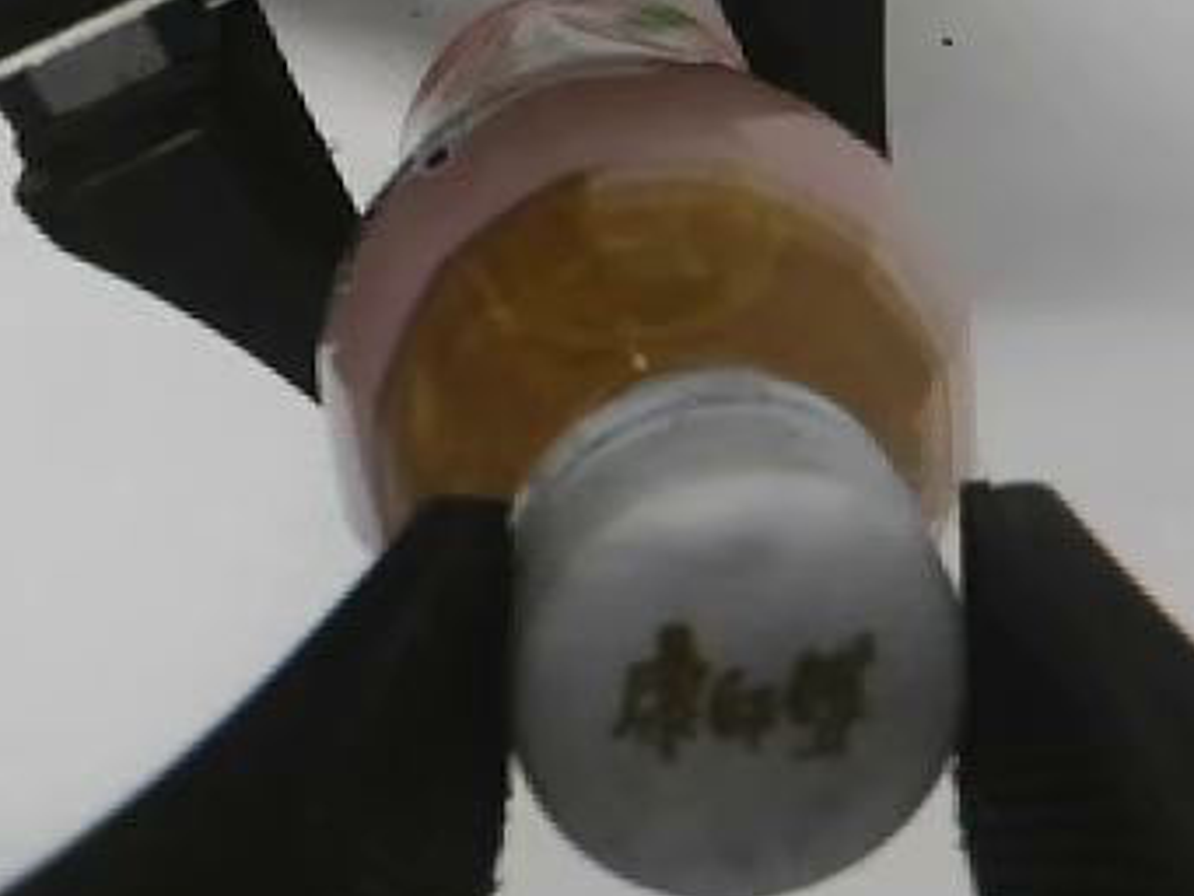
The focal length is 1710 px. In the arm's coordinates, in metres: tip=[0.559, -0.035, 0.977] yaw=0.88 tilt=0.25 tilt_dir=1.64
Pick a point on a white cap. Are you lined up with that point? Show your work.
White cap: at (744, 677)
Where the gripper would land: (744, 622)
Error right in the picture: about -0.004 m
Error up in the picture: about 0.006 m (as if seen from straight overhead; perspective puts the point's pixel below the landing spot)
Picture right, in the arm's axes = (cos(yaw), sin(yaw)) = (cos(0.88), sin(0.88)) = (0.637, 0.771)
Picture up, in the arm's axes = (-sin(yaw), cos(yaw)) = (-0.771, 0.637)
Move = error right * picture right + error up * picture up = -0.004 * (0.637, 0.771) + 0.006 * (-0.771, 0.637) = (-0.007, 0.001) m
New position = tip + move = (0.559, -0.035) + (-0.007, 0.001) = (0.552, -0.034) m
Distance to move = sqrt((-0.007)^2 + 0.001^2) = 0.007 m
Lined up (within 0.02 m)? 0.007 < 0.02, so yes
